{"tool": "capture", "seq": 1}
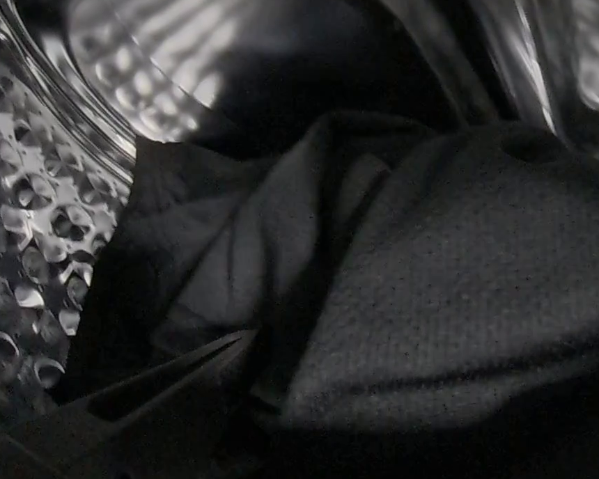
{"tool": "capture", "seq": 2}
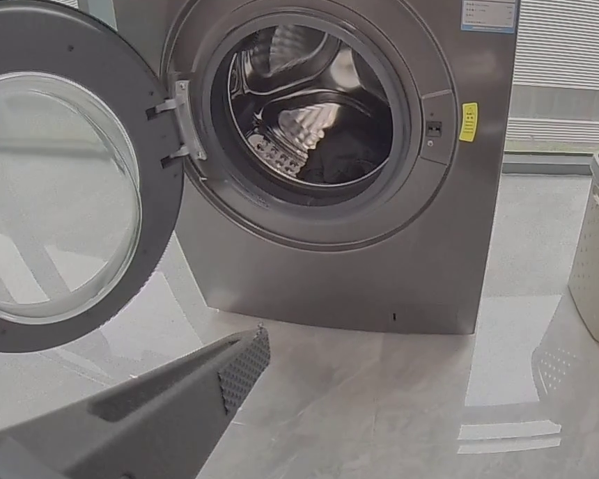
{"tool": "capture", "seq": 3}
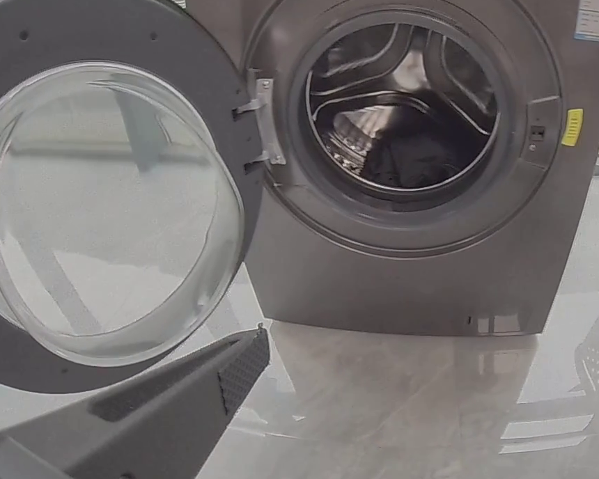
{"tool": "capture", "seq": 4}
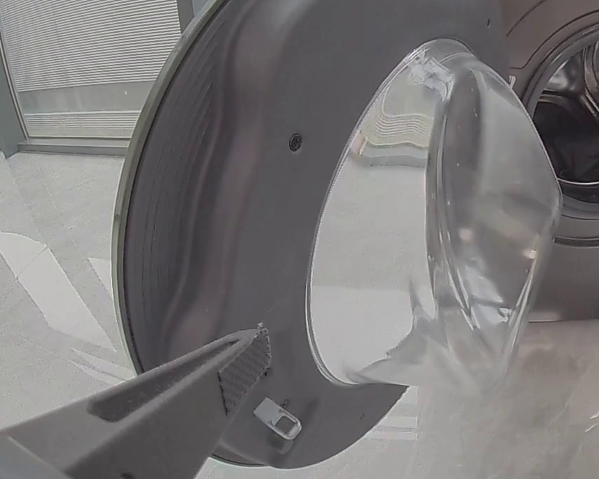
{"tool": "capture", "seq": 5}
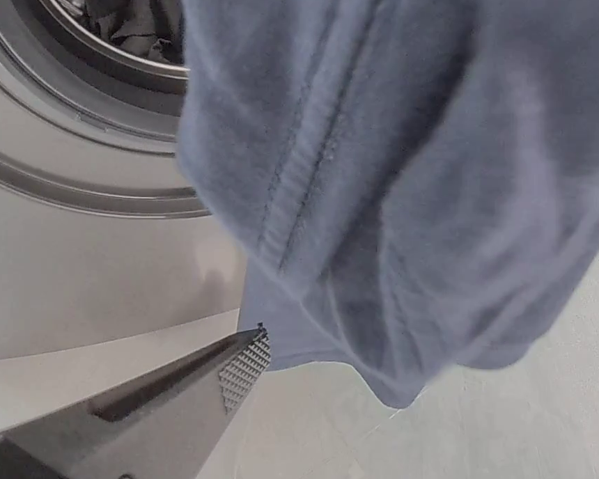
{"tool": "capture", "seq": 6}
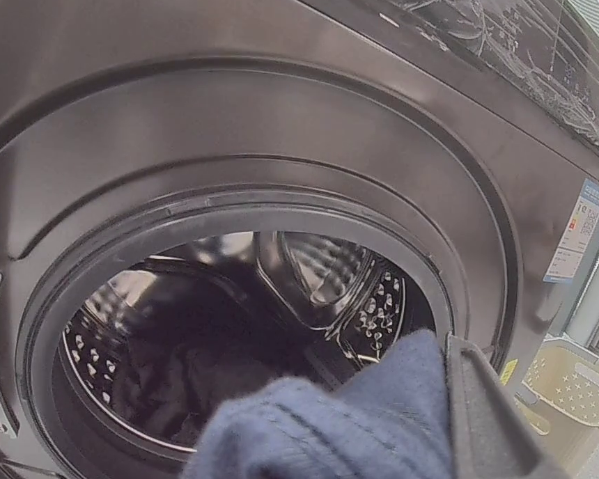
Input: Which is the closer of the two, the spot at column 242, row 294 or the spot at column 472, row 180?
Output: the spot at column 472, row 180
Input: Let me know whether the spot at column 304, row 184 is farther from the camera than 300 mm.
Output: no
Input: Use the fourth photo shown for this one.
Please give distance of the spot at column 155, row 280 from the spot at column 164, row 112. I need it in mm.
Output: around 66 mm
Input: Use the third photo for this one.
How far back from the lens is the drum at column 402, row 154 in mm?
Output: around 629 mm
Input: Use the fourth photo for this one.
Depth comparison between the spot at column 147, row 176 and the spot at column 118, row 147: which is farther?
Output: the spot at column 118, row 147
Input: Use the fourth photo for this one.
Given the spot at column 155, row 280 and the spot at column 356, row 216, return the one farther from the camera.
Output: the spot at column 356, row 216
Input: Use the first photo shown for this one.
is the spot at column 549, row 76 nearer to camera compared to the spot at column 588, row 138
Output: yes
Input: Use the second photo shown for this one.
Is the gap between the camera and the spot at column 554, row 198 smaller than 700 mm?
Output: no
